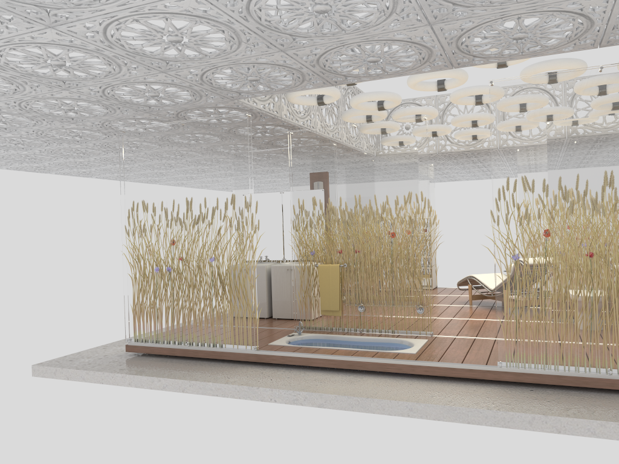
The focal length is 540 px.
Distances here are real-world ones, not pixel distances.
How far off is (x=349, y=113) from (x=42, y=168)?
7121 millimetres

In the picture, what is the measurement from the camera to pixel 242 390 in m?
5.13

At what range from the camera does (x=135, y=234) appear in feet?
21.2

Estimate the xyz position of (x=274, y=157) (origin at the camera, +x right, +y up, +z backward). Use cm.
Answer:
(-56, 117, -850)

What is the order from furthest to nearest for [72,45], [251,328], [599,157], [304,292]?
1. [304,292]
2. [251,328]
3. [599,157]
4. [72,45]

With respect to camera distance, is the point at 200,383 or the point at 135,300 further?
the point at 135,300

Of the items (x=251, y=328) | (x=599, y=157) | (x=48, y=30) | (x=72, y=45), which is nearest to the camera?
(x=48, y=30)

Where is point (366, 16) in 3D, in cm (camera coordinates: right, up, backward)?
(57, 217, -540)

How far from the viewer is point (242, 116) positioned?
585 cm

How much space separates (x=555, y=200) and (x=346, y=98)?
223 inches

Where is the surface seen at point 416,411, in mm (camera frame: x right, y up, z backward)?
(895, -1496, -4473)

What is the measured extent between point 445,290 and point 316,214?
4.92 m

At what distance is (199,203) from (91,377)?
2.24 meters

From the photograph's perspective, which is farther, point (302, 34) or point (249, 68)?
point (249, 68)

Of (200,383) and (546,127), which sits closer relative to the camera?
(546,127)

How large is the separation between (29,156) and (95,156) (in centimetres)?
112

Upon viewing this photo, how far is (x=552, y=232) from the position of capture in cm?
466

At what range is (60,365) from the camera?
20.2 feet

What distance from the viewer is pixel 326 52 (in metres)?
4.51

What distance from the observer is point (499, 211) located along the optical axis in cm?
483

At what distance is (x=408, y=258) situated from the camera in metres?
6.42

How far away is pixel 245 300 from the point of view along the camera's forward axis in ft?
19.3

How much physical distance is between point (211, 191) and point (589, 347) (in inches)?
159
